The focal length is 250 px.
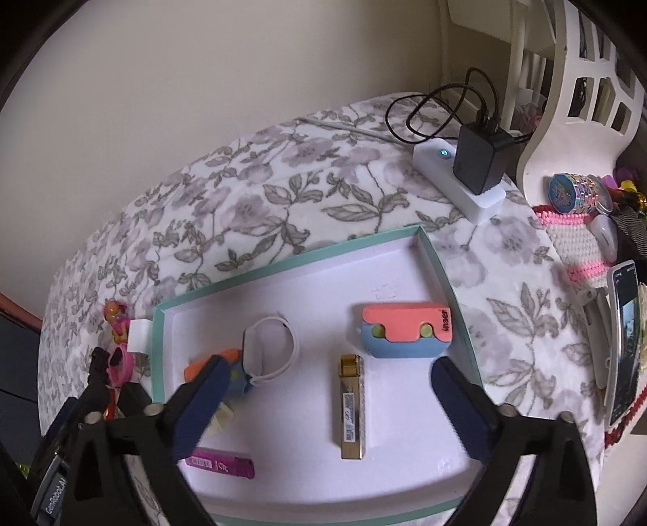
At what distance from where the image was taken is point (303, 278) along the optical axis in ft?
0.79

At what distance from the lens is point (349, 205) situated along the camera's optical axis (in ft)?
0.88

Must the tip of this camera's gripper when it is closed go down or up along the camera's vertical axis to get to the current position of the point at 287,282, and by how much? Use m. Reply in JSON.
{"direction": "up", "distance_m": 0.039}

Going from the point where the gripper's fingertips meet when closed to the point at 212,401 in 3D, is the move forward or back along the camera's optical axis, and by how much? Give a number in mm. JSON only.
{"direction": "back", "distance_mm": 44}

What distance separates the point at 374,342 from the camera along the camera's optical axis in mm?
184

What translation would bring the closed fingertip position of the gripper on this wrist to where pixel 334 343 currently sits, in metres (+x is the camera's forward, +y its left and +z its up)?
(0.080, -0.004, -0.013)

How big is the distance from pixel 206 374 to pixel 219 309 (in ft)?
0.57

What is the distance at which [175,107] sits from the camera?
309 millimetres

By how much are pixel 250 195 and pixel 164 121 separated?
285 millimetres

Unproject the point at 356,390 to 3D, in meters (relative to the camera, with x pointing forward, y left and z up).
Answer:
(0.170, -0.021, -0.077)

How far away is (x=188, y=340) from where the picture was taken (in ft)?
0.79

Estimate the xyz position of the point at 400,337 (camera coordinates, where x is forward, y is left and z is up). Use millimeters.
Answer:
(179, -54, -40)

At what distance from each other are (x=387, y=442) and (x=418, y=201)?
0.784 feet

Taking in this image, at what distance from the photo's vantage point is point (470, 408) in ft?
0.22

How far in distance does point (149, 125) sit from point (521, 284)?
636 millimetres

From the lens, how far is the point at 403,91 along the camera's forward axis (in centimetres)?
38.1

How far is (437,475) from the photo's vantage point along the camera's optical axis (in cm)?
14.4

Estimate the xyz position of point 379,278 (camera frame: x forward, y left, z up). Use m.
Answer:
(0.224, -0.046, 0.006)

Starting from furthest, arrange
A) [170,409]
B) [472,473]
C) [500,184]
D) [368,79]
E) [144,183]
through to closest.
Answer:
1. [144,183]
2. [368,79]
3. [500,184]
4. [472,473]
5. [170,409]

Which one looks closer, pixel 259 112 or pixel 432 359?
pixel 432 359

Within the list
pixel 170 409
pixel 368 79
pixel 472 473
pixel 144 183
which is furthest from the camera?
pixel 144 183

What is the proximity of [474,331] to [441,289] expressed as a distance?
0.162 ft

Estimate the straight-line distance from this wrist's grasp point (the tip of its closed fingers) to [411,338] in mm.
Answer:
78

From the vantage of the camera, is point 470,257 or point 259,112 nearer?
point 470,257

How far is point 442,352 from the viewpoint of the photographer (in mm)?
173

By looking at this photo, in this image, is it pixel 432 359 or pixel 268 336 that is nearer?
pixel 432 359

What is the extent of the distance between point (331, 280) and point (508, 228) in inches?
8.01
